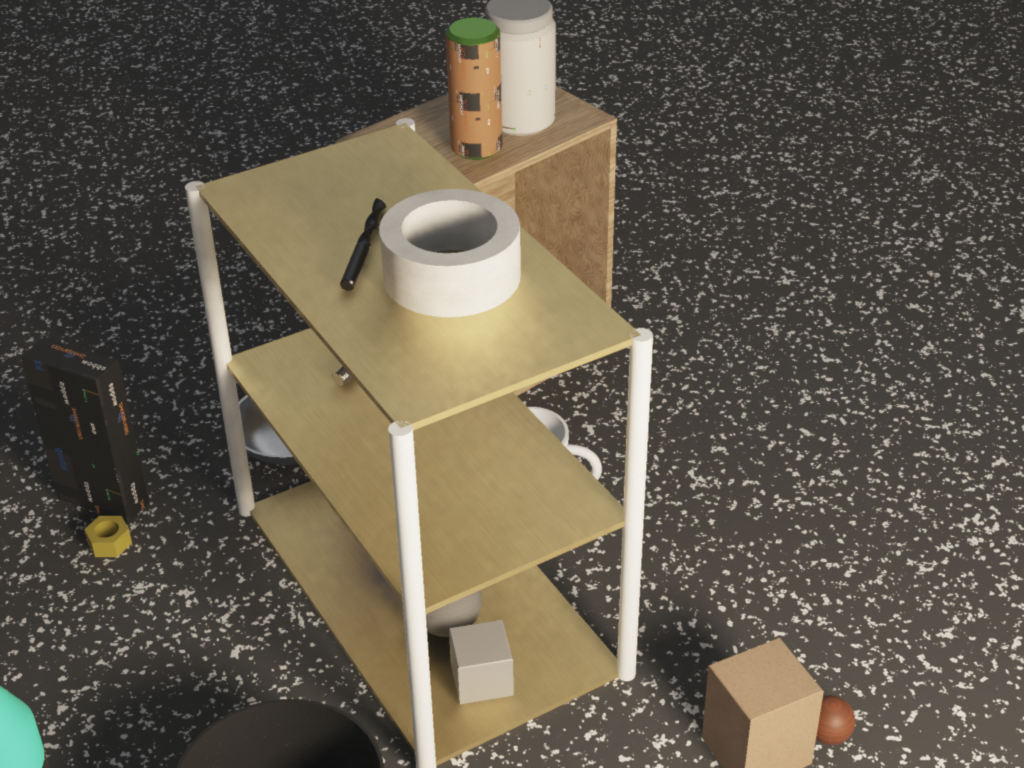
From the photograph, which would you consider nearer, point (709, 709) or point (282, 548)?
point (709, 709)

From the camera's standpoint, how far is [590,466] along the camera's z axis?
1699 mm

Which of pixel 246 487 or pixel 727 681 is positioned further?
pixel 246 487

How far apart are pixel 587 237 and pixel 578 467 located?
1.510 feet

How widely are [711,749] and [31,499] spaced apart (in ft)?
2.477

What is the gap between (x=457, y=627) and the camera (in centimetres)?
144.8

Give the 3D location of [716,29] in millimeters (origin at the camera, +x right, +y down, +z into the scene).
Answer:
(318, -551, 2488)

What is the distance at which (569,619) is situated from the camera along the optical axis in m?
1.520

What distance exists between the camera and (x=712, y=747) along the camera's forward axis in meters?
1.399

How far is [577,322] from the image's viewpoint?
48.97 inches

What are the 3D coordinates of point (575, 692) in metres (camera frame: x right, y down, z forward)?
(0.058, 0.280, 1.451)

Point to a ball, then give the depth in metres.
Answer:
(835, 720), 1.382 metres

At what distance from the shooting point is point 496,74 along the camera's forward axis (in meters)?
1.565

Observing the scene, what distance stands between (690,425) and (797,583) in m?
0.254

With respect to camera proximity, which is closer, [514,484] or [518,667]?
[514,484]

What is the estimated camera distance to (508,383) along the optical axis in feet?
3.891

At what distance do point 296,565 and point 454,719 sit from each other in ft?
0.830

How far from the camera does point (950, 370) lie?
1.818 metres
